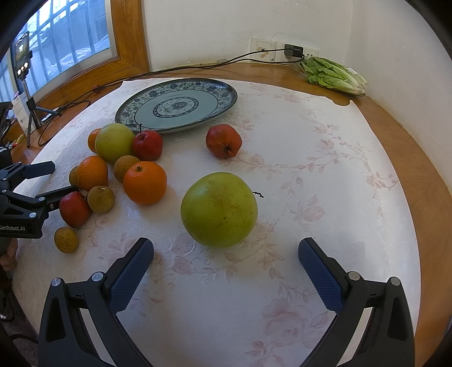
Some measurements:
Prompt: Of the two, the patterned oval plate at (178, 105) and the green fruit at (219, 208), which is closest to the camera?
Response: green fruit

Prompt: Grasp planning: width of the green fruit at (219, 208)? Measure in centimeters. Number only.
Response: 4

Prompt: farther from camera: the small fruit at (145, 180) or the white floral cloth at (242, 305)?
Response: small fruit

